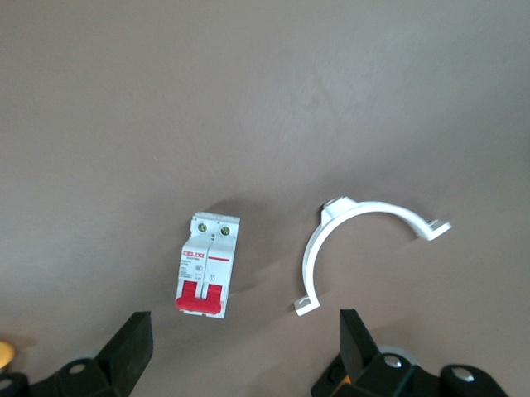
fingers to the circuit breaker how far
0.075 m
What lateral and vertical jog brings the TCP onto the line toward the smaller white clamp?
Right 0.070 m, then up 0.031 m
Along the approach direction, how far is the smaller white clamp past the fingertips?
0.119 m
